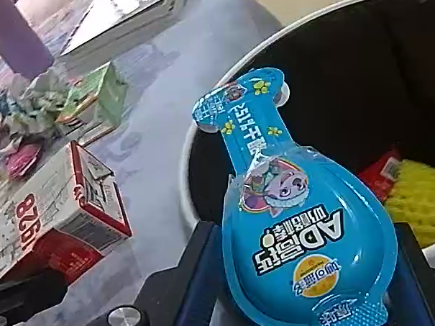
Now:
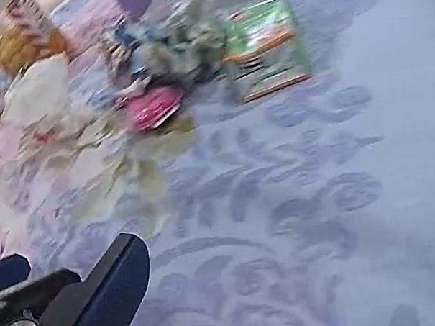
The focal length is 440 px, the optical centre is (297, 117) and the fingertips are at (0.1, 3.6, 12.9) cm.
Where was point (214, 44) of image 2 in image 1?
[58, 108]
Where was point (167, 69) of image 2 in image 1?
[27, 131]
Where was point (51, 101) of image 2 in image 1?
out of view
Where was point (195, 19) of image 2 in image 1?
[43, 90]
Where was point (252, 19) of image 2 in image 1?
[87, 84]
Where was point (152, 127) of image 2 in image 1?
[19, 175]
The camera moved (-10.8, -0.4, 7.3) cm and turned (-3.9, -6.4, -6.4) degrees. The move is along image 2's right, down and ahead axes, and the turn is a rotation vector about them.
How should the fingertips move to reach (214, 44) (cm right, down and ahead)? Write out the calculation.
Match in image 1: (58, 108)
Lens distortion: too large to triangulate
Depth ≈ 28.6 cm
Right of the camera ≈ -5.5 cm
Down from the camera ≈ -4.9 cm
Offset = (right, down, depth) - fingertips = (-5.5, -4.9, 28.6) - (0.1, 3.6, 12.9) = (-5.6, -8.5, 15.7) cm
Between the fingers? no
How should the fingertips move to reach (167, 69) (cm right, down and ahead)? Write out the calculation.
Match in image 1: (27, 131)
Lens distortion: too large to triangulate
Depth ≈ 28.6 cm
Right of the camera ≈ -8.7 cm
Down from the camera ≈ -3.2 cm
Offset = (right, down, depth) - fingertips = (-8.7, -3.2, 28.6) - (0.1, 3.6, 12.9) = (-8.8, -6.8, 15.7) cm
Between the fingers? no
